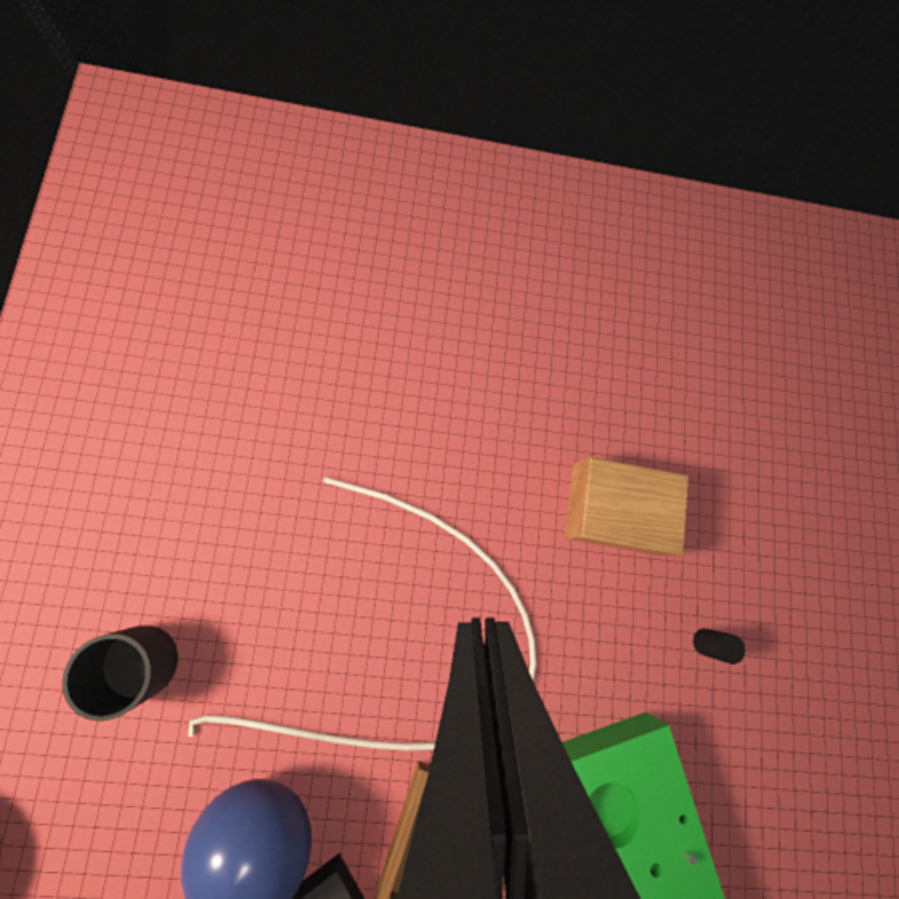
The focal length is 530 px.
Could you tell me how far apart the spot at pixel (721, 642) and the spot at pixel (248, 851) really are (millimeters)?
300
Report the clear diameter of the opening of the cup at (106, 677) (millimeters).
40
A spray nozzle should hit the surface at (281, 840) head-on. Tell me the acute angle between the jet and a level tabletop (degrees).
41
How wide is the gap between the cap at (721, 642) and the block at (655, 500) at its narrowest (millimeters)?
58
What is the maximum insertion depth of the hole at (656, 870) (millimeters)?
8
